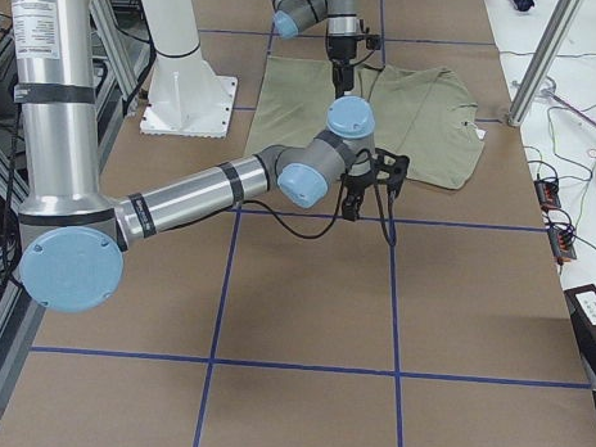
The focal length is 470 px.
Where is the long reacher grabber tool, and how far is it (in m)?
(549, 90), 1.686 m
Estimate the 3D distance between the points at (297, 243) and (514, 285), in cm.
52.8
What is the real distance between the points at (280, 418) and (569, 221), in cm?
95.4
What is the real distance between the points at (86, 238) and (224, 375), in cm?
52.3
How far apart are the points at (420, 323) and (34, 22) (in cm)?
89.9
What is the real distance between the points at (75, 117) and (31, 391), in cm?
68.0
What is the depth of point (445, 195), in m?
1.284
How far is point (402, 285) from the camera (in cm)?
112.5
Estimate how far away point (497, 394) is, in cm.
98.0
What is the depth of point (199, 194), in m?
0.811
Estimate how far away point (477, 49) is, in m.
1.652
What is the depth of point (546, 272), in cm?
114.6
